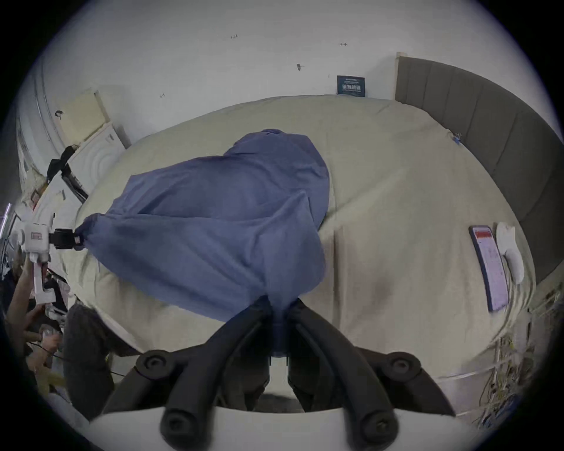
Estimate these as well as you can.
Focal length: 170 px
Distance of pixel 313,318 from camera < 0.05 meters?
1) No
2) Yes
1
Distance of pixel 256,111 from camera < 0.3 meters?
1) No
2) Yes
1
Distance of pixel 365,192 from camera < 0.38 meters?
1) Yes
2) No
1
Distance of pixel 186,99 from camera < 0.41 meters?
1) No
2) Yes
1
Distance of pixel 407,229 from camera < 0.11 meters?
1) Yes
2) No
2
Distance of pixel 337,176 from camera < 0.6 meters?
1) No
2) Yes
2
